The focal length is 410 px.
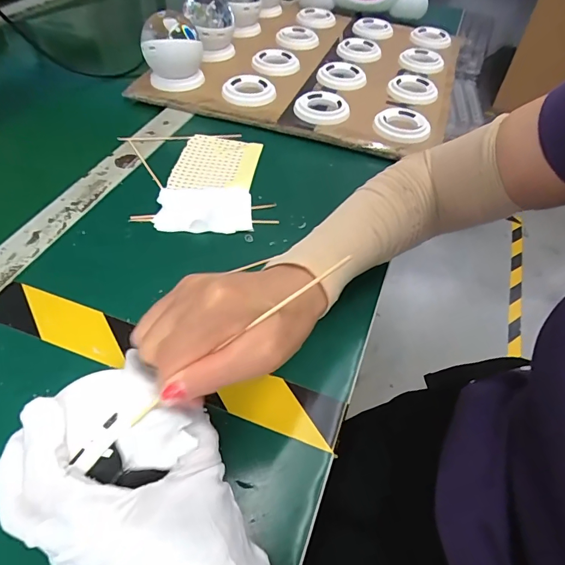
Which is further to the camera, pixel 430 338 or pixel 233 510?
pixel 430 338

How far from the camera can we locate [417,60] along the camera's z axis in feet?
2.22

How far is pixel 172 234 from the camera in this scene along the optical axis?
15.98 inches

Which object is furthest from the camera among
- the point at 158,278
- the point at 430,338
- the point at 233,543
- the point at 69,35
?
the point at 430,338

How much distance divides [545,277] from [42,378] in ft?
5.32

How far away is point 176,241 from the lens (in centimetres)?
40.3

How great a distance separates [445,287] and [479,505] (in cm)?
151.8

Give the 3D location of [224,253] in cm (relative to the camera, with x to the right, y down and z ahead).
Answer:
(-5.5, -2.7, 39.3)

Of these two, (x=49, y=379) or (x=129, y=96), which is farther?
(x=129, y=96)

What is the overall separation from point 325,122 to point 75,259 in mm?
340

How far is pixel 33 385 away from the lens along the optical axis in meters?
0.30

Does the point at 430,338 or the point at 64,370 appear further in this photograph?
the point at 430,338

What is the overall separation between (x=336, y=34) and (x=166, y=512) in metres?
0.81

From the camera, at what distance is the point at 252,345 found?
0.21 meters

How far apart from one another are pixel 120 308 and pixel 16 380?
0.287 ft

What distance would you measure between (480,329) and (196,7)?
1663mm

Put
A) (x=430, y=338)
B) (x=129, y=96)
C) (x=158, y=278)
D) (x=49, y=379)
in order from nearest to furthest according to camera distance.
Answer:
(x=49, y=379) < (x=158, y=278) < (x=129, y=96) < (x=430, y=338)

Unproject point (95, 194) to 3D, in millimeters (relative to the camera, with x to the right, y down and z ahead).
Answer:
(-197, -93, 442)

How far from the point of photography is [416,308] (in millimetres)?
1755

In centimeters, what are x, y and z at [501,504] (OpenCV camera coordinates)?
(17.3, 17.4, 31.7)

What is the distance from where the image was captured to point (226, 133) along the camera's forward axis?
1.754 ft

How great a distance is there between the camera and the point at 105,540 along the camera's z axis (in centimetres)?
18.3

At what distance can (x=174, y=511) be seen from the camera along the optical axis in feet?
0.63
